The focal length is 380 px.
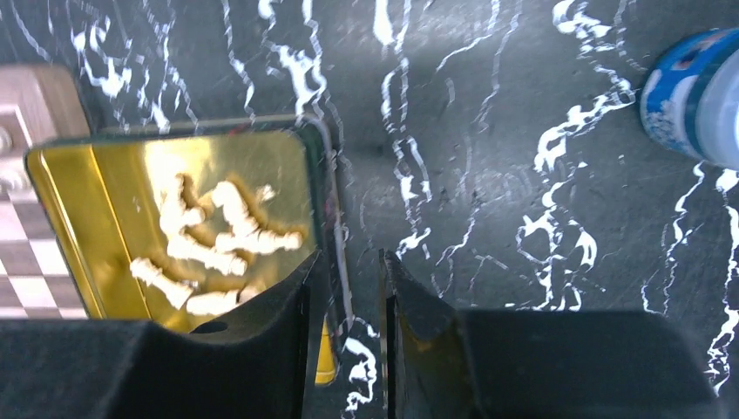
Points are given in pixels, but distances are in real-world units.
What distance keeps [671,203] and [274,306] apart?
257 mm

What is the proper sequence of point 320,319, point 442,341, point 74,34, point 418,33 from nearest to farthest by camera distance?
point 442,341 < point 320,319 < point 418,33 < point 74,34

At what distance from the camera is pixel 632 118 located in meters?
0.218

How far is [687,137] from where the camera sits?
17.9cm

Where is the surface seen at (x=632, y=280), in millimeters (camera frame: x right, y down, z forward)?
(179, 46, 256)

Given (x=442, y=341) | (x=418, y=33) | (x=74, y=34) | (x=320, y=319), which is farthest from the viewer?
(x=74, y=34)

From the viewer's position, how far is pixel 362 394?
12.67 inches

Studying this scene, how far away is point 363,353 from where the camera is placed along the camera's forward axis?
30.5 centimetres

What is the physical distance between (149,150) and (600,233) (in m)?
0.307

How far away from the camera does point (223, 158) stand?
0.253 meters

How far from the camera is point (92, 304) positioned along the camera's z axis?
0.828ft

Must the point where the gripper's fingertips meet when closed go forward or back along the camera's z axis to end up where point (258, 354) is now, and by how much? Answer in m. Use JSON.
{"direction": "back", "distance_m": 0.091}

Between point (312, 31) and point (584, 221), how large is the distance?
0.207m

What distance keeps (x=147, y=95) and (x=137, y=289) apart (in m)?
0.152

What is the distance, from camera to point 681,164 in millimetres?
225

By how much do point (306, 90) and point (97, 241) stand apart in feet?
0.593

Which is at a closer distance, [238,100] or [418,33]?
[418,33]

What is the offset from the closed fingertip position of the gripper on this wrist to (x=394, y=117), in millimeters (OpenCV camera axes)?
(23, -77, 85)

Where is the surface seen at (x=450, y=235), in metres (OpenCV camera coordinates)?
(0.055, 0.015, 0.259)

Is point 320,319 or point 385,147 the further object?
point 385,147

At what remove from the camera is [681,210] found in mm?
235

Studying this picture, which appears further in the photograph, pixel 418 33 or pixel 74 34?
pixel 74 34

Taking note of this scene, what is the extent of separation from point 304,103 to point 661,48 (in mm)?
204

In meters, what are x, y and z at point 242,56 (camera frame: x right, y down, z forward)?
(-0.078, -0.096, 0.231)

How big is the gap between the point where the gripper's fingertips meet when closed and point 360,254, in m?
0.123

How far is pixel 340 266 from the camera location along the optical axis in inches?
10.59

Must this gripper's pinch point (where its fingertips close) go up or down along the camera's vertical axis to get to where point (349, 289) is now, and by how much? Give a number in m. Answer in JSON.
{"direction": "down", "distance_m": 0.039}
